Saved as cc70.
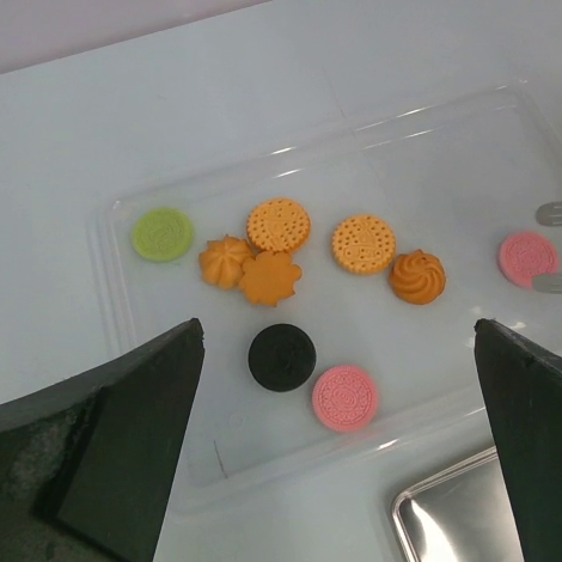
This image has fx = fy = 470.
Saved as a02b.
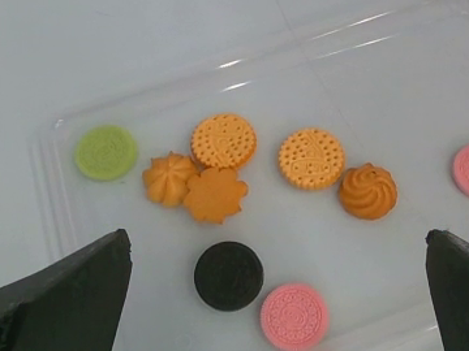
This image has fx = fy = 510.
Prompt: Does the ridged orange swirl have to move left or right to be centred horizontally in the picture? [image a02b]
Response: left

